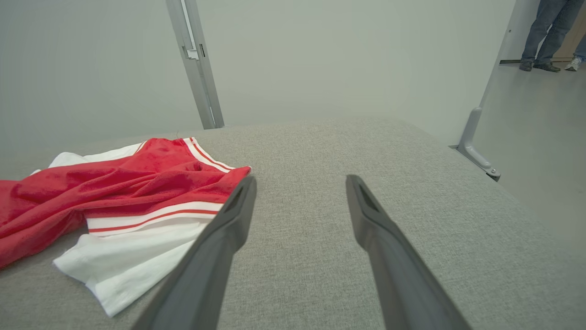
In this image, the depth of the garment near column 138, row 183 is roughly twenty-four centimetres.
From the viewpoint of this photo, point column 447, row 26 is sixty-eight centimetres away.
The nearer to the camera, of point column 398, row 34 and point column 45, row 261, is point column 45, row 261.
Point column 67, row 173 has a depth from the camera of twenty-four centimetres.
The distance separating the garment near column 138, row 183 and point column 447, row 26 is roughly ninety-one centimetres.
The scene depth at point column 479, row 288 is eighteen centimetres.
The depth of point column 68, row 102 is sixty-nine centimetres.
